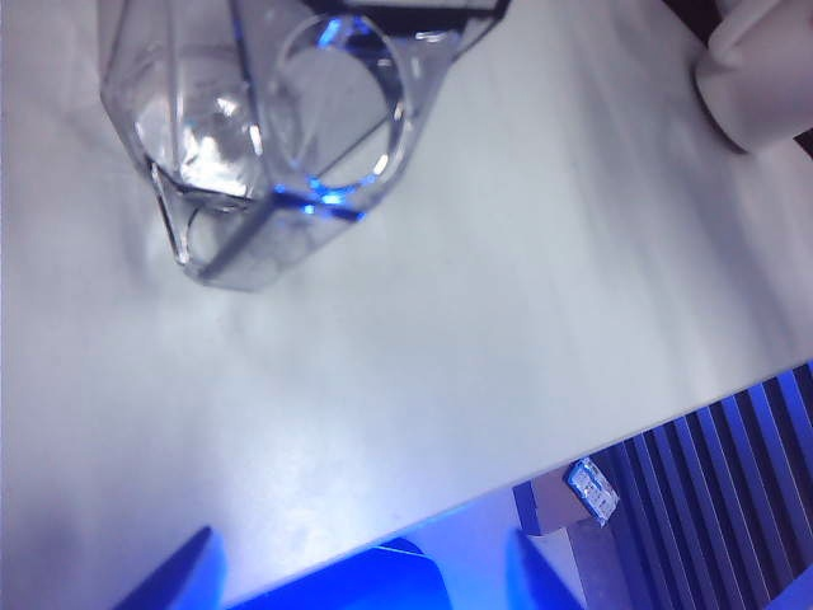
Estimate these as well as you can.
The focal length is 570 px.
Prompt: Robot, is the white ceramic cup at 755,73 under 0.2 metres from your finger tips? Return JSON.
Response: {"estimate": false}

